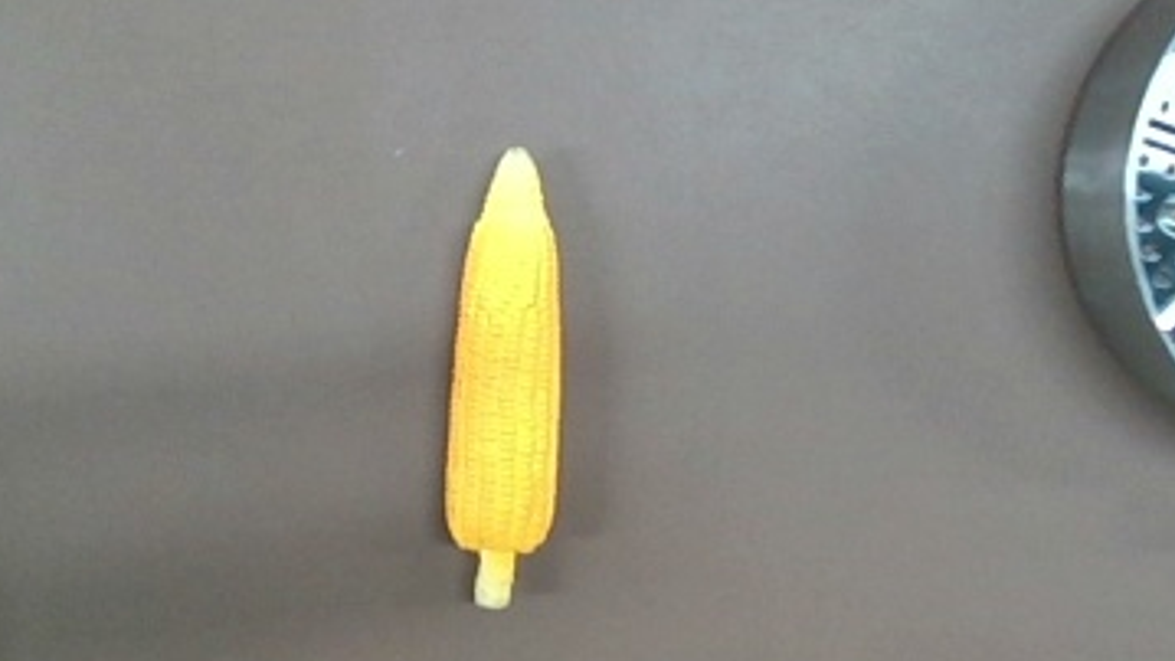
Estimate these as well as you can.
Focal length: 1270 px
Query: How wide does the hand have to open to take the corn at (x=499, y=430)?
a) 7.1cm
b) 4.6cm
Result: b) 4.6cm
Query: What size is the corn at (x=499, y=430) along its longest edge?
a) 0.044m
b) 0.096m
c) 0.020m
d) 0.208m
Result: d) 0.208m
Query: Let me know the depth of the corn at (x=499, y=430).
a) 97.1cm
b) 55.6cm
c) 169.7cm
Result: b) 55.6cm
